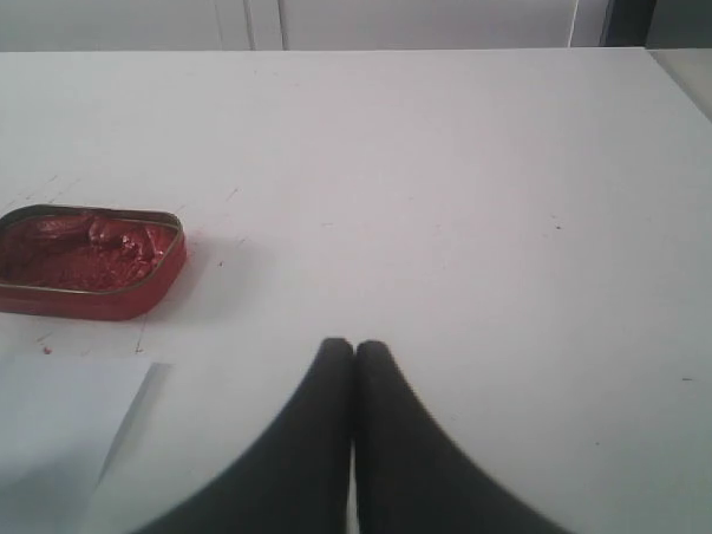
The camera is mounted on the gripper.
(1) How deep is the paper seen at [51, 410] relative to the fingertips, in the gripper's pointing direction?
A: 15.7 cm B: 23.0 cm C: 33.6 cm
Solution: A
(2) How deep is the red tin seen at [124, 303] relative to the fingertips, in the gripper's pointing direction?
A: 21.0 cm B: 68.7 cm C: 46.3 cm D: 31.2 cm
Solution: A
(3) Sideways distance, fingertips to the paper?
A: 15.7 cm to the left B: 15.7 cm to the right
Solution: A
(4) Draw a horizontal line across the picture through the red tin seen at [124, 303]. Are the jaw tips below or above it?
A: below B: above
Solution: A
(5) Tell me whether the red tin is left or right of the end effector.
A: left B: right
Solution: A
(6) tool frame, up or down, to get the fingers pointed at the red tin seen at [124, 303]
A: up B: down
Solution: B
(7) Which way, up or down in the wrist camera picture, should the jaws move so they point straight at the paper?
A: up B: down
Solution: B
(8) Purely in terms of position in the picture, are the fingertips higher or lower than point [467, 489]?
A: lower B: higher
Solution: B
